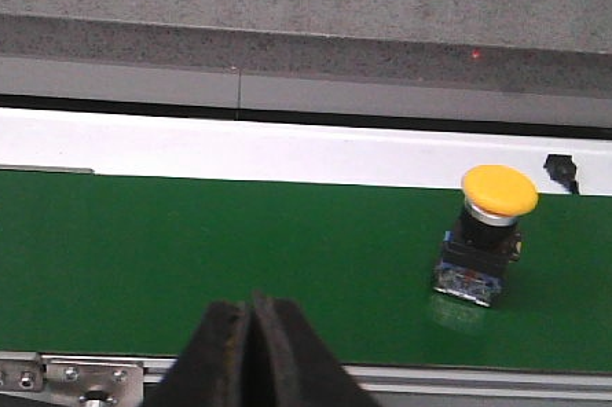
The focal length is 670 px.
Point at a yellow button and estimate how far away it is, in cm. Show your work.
Pixel: (497, 189)
Edges: (464, 190), (537, 190)
Size in pixels = 537 - 464 = 73 px
True size ≈ 3.7 cm
Distance from the camera = focal length · true size / size in pixels = 670 · 3.7 / 73 = 34.0 cm
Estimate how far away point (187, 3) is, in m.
0.619
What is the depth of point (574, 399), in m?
0.368
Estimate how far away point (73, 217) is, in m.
0.424
